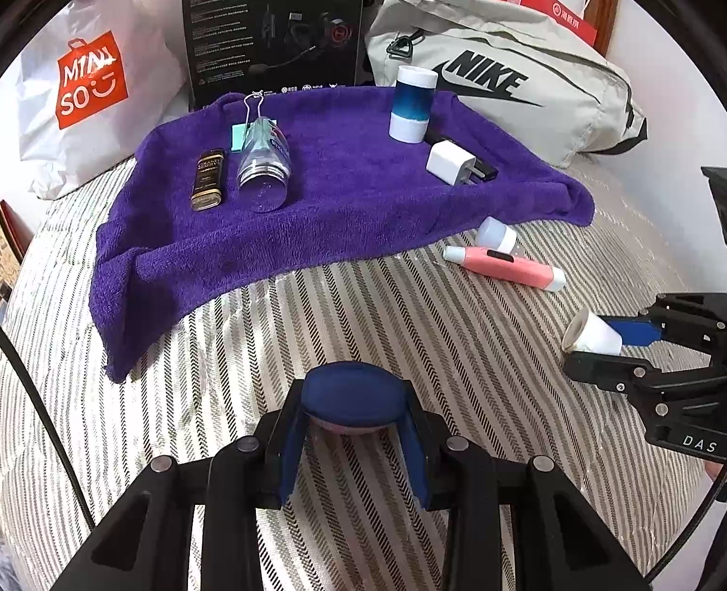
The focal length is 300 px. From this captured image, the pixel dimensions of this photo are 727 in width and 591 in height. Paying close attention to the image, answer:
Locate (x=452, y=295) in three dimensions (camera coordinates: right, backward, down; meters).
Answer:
(0.049, -0.158, -0.001)

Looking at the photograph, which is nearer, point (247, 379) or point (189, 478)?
point (189, 478)

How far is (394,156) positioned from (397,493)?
237 mm

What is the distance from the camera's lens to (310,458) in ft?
0.341

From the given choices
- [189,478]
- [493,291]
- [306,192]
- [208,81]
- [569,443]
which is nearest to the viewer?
[189,478]

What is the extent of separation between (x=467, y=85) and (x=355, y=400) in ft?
1.171

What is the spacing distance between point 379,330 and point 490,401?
2.55 inches

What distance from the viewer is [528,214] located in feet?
0.635

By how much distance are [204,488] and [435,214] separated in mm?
161

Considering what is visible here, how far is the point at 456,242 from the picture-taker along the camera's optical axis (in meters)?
0.180

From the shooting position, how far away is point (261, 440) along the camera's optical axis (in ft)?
0.243

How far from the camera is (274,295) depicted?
0.482 feet

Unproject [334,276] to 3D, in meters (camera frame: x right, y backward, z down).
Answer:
(-0.015, -0.157, -0.010)

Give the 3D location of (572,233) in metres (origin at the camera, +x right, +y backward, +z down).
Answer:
(0.188, -0.210, -0.058)

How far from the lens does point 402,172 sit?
21.5 cm

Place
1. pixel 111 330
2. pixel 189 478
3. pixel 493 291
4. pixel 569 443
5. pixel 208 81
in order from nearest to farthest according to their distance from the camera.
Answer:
pixel 189 478, pixel 111 330, pixel 569 443, pixel 493 291, pixel 208 81

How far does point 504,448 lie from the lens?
111 millimetres

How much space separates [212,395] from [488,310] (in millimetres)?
149

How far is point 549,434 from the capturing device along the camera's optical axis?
0.376 feet

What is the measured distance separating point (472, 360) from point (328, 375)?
0.078 meters

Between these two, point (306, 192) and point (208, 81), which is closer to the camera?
point (306, 192)

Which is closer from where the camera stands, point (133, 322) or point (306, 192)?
point (133, 322)

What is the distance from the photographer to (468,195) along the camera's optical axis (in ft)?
0.509
